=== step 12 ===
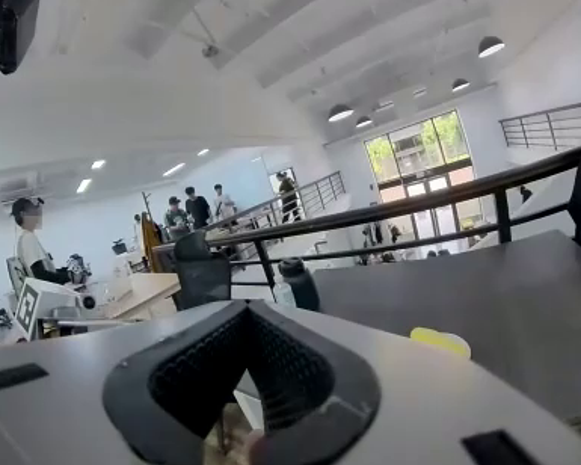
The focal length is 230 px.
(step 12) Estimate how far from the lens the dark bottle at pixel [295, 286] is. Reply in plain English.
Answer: The distance from the camera to the dark bottle at pixel [295, 286] comes out to 3.0 feet.
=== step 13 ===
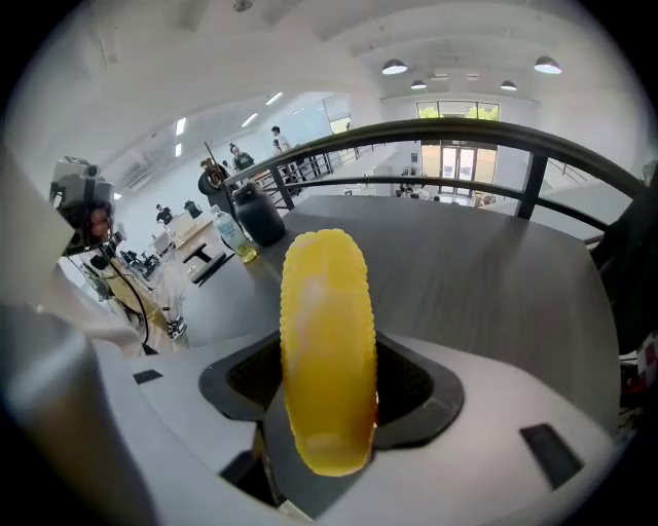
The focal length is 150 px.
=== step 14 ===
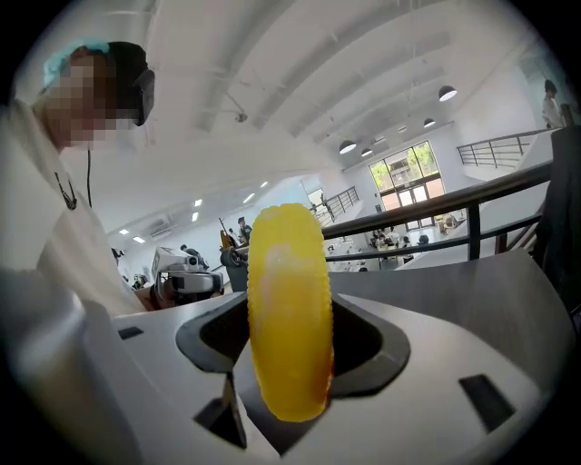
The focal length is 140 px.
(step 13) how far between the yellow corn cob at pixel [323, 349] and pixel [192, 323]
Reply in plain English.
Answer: The vector from the yellow corn cob at pixel [323, 349] to pixel [192, 323] has a length of 1.9 feet.
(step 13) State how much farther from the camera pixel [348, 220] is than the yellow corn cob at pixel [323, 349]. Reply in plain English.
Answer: The depth of pixel [348, 220] exceeds that of the yellow corn cob at pixel [323, 349] by 1.5 feet.
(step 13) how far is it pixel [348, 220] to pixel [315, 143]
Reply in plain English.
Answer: The straight-line distance between pixel [348, 220] and pixel [315, 143] is 1.5 feet.
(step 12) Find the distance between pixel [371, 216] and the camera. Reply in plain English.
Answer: By my estimate, pixel [371, 216] is 3.9 feet from the camera.
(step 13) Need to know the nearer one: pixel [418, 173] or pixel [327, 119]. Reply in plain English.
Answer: Checking pixel [418, 173] against pixel [327, 119], the one with less depth is pixel [327, 119].
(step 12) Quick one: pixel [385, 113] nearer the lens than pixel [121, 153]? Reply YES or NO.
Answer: NO
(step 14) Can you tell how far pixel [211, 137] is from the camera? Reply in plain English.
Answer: Relative to the camera, pixel [211, 137] sits at a depth of 8.6 feet.
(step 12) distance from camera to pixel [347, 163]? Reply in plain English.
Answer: From the lens, pixel [347, 163] is about 23.1 feet away.
